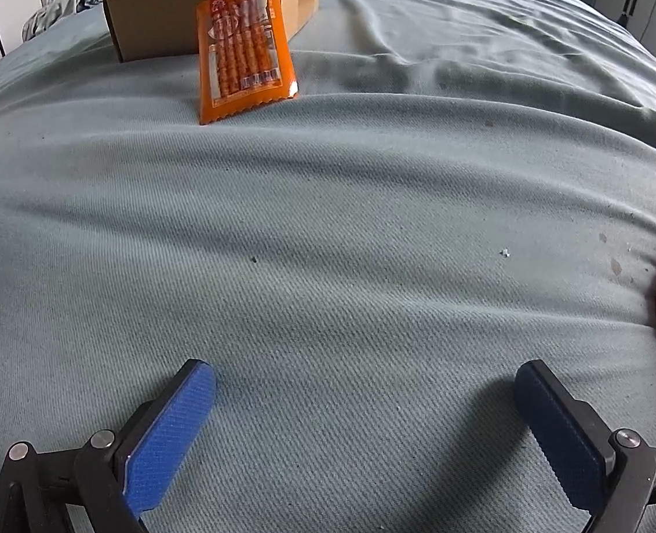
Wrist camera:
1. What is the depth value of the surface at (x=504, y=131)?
6.7 inches
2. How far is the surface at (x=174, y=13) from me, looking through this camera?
8.5 inches
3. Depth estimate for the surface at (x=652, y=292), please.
4.3 inches
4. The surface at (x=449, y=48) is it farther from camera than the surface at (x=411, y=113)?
Yes
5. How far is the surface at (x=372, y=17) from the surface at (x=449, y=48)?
3.7 inches
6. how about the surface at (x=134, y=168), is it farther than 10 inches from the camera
No
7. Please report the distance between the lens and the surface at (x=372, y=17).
10.9 inches
